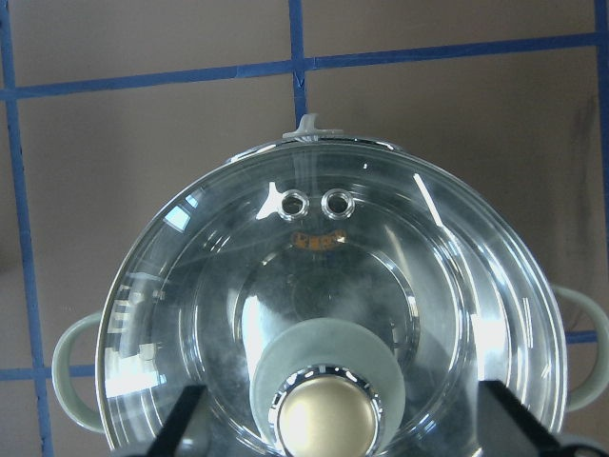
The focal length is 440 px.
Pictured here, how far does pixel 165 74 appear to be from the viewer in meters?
0.362

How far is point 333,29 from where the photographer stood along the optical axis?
1.166ft

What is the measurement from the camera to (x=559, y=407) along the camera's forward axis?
21.8 centimetres

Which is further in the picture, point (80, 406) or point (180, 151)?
point (180, 151)

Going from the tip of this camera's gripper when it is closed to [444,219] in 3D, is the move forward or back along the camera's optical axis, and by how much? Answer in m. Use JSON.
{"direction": "forward", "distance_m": 0.070}

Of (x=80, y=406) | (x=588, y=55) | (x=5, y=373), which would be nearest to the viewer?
(x=80, y=406)

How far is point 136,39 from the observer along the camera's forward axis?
14.25 inches

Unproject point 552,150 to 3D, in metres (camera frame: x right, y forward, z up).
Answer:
(0.196, 0.352, 0.062)

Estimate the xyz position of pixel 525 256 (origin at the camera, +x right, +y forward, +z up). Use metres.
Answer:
(0.108, 0.219, -0.014)

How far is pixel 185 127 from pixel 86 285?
6.19 inches

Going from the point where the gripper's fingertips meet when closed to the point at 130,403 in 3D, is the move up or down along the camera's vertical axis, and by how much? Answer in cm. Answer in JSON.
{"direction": "down", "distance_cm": 3.7}

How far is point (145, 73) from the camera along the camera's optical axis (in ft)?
1.191

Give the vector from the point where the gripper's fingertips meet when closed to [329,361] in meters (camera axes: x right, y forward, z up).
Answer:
(-0.003, 0.015, 0.005)

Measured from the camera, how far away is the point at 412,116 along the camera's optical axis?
35.6cm

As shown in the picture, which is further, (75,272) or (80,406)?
(75,272)

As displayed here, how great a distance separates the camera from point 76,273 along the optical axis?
0.373m

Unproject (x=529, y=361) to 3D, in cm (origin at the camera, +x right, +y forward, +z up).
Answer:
(11.5, 22.7, -6.8)

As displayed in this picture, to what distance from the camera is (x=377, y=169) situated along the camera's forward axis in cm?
22.7

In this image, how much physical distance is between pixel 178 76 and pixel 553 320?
317 mm

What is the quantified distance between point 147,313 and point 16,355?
22.3 cm

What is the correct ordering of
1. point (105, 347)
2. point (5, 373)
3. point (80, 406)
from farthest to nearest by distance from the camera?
point (5, 373) > point (80, 406) > point (105, 347)

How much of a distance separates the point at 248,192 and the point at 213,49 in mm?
184

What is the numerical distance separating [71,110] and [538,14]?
385mm

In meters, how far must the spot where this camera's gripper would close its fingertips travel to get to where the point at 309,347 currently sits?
0.026

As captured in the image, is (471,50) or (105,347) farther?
(471,50)

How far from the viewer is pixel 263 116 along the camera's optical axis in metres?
0.361

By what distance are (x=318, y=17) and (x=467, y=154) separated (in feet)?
0.534
